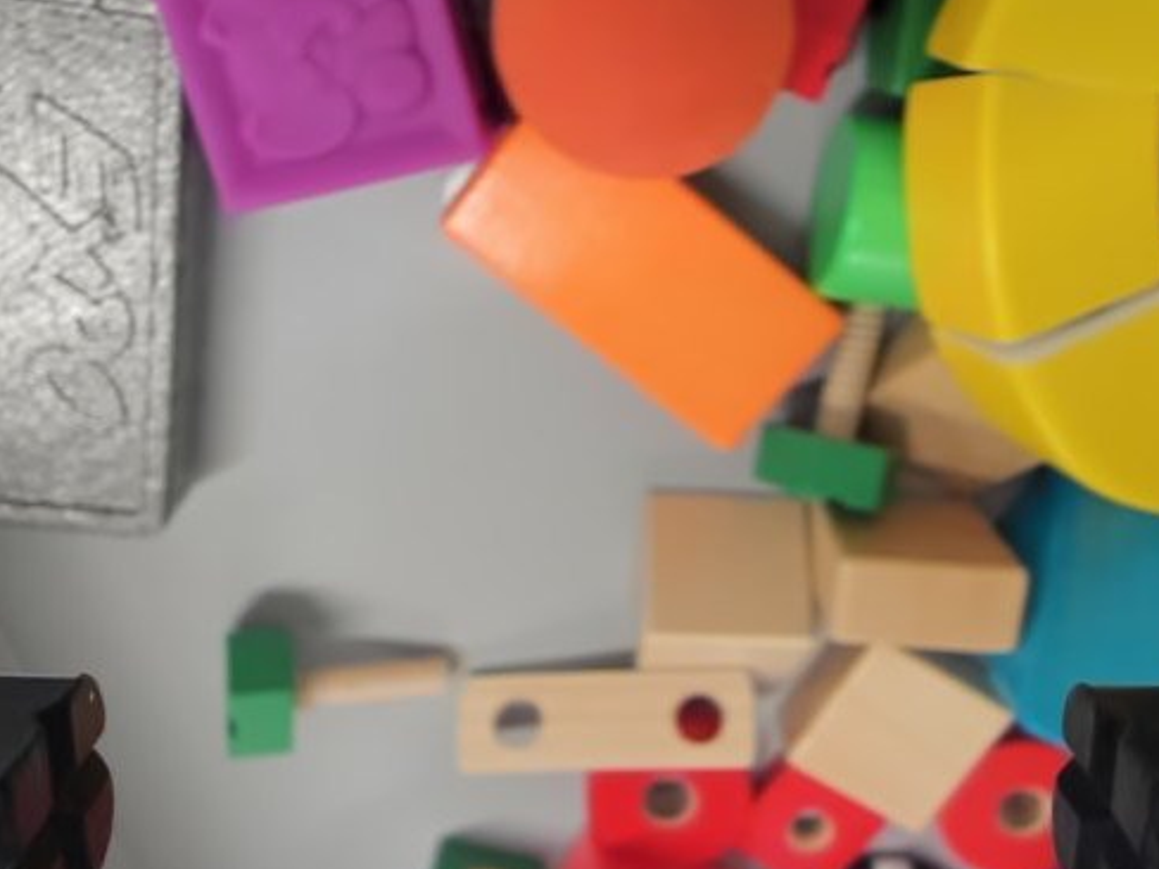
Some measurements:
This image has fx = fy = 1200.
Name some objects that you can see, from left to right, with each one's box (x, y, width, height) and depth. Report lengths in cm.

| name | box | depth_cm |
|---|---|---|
| orange rectangular block | [444, 126, 397, 320] | 28.3 |
| wooden block | [458, 670, 300, 104] | 34.2 |
| red block with hole | [587, 769, 166, 93] | 33.9 |
| wooden block | [639, 494, 176, 185] | 31.4 |
| green block with hole | [755, 425, 138, 88] | 29.5 |
| wooden block | [784, 643, 225, 188] | 32.4 |
| wooden block | [815, 501, 213, 152] | 28.8 |

